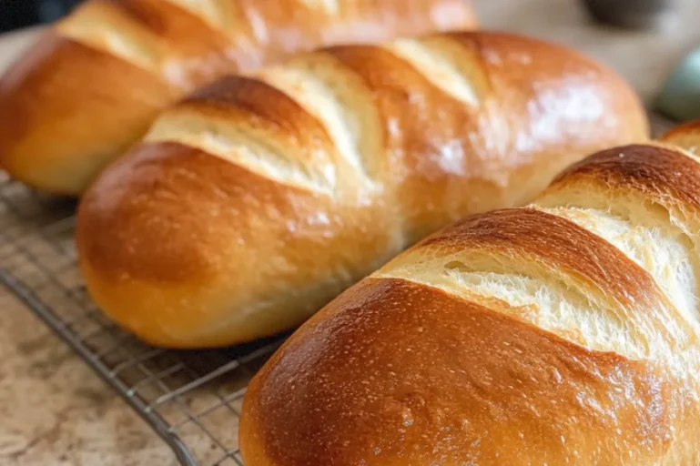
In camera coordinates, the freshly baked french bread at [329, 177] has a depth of sixty-two centimetres.
